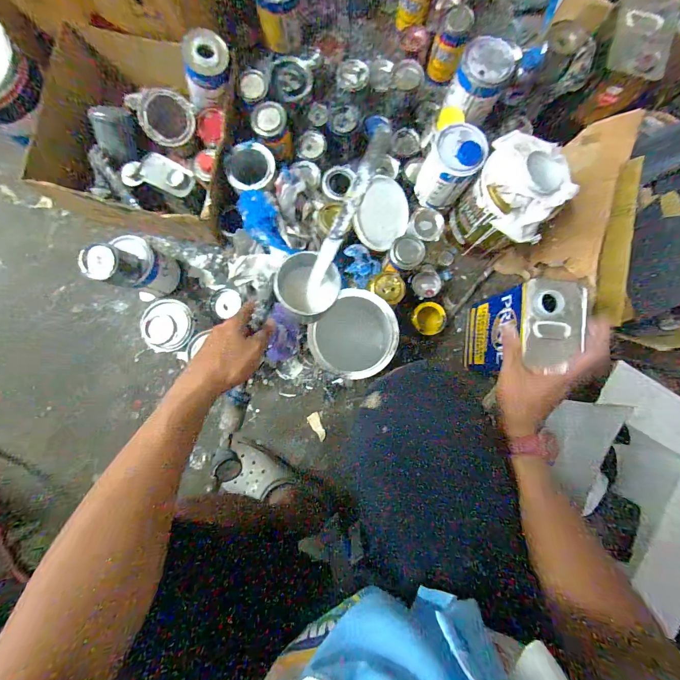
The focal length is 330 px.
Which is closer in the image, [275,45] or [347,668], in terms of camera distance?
[347,668]

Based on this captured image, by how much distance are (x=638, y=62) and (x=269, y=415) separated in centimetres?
100.0

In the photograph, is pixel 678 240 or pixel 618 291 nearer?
pixel 618 291

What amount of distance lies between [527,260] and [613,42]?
39.3 centimetres

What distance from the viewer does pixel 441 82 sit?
0.781 metres

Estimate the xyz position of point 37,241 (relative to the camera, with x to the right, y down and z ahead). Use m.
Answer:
(-0.747, -0.245, 0.805)

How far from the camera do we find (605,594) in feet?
1.031

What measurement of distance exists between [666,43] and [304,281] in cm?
77.0

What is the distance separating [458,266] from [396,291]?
0.701 feet

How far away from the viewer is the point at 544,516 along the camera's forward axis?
37.1 centimetres

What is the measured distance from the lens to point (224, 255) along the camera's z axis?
2.620 ft

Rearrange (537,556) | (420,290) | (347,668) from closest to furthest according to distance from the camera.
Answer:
(347,668)
(537,556)
(420,290)

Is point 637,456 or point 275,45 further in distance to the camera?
point 275,45

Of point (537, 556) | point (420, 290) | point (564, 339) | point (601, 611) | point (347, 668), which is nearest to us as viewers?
point (347, 668)

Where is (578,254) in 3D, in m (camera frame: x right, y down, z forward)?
(0.480, -0.173, 0.659)

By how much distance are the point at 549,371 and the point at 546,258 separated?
0.431m

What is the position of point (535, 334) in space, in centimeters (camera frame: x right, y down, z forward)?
(32.9, -1.0, 55.2)

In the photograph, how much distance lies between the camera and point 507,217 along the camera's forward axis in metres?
0.600

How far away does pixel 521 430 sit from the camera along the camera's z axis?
414 millimetres

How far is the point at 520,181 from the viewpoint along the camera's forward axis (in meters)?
0.580

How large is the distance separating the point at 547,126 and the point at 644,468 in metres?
0.748

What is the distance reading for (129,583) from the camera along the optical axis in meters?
0.260

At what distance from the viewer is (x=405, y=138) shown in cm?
75.3
